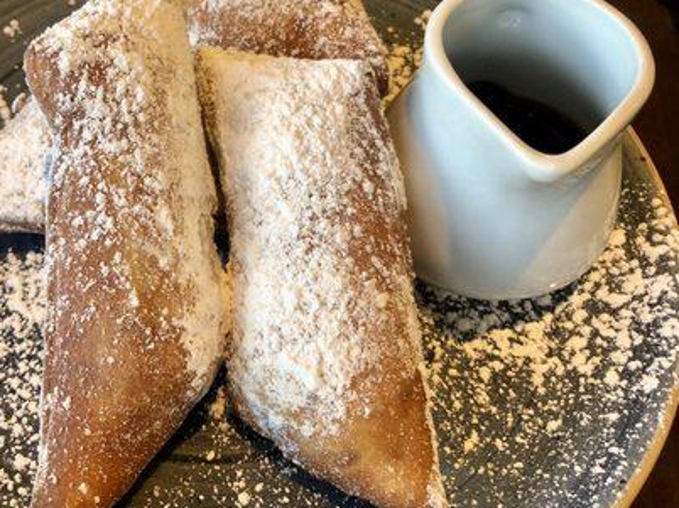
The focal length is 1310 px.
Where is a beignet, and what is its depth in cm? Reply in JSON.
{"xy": [323, 277], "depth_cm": 30.1}
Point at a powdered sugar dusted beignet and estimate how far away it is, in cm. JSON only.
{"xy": [122, 240], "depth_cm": 29.8}
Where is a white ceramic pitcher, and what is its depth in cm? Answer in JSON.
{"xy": [487, 164], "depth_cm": 30.4}
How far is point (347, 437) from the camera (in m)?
0.29
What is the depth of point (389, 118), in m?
0.34
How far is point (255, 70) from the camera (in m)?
0.33
